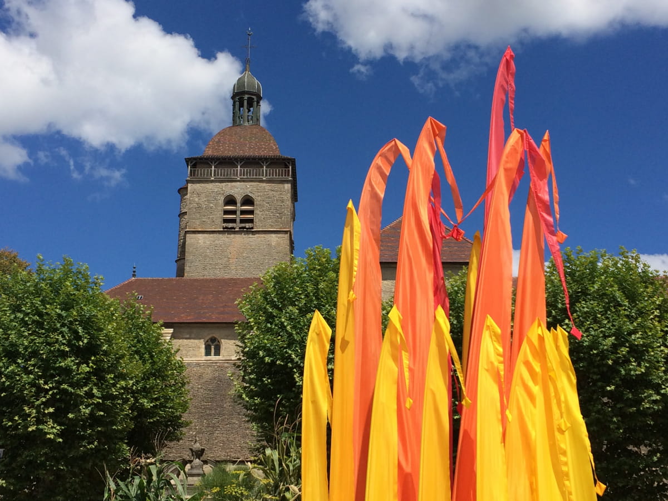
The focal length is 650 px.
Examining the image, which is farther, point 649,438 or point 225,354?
point 225,354

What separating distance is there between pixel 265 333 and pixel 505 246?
512 inches

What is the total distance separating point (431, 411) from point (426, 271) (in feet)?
4.77

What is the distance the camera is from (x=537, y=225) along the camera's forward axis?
6.78m

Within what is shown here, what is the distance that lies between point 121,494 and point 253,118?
44810 millimetres

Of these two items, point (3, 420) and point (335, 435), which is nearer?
point (335, 435)

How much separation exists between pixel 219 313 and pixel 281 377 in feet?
58.8

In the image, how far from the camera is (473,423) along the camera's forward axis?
19.6 ft

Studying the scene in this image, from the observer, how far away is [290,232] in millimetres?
45789

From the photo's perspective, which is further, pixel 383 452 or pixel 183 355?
pixel 183 355

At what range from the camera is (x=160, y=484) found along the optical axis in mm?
9550

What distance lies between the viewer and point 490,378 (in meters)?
5.76

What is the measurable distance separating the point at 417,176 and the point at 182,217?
46.5 m

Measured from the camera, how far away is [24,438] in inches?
649

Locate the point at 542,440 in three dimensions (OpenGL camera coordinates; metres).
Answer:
(1.82, -1.65, -5.68)

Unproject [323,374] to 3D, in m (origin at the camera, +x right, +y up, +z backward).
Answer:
(-0.11, -1.27, -6.60)

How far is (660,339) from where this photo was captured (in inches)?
587

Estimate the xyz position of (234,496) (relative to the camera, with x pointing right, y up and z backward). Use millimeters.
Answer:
(-1591, -3943, -10313)

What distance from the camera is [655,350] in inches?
576

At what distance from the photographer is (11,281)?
59.4ft

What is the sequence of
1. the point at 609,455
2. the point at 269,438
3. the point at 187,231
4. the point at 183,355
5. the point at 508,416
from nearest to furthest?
the point at 508,416 < the point at 609,455 < the point at 269,438 < the point at 183,355 < the point at 187,231

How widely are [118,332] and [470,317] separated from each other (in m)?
15.2

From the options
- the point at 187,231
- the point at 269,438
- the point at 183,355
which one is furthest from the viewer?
the point at 187,231
